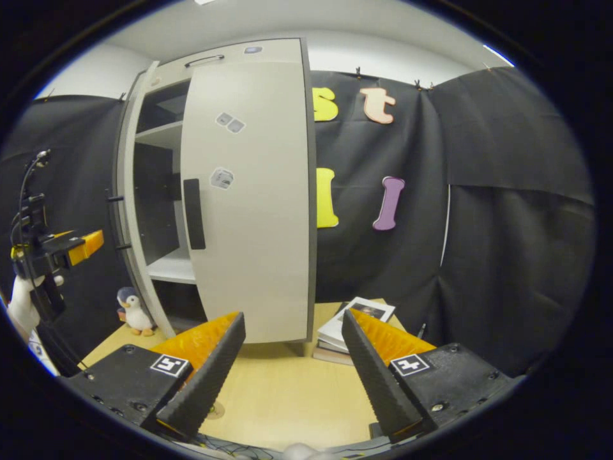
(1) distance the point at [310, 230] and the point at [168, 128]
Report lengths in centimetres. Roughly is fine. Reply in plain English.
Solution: The point at [310, 230] and the point at [168, 128] sit about 47 cm from each other.
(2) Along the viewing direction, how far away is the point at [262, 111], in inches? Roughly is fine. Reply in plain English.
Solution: The depth of the point at [262, 111] is 13 in.
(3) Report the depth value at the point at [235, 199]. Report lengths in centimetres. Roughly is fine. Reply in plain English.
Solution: Measured from the camera, the point at [235, 199] is 36 cm away.
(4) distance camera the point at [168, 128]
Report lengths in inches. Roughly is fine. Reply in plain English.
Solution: The point at [168, 128] has a depth from the camera of 15 in.
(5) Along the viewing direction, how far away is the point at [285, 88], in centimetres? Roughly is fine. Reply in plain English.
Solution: The distance between the lens and the point at [285, 88] is 32 cm.
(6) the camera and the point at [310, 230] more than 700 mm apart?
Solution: No
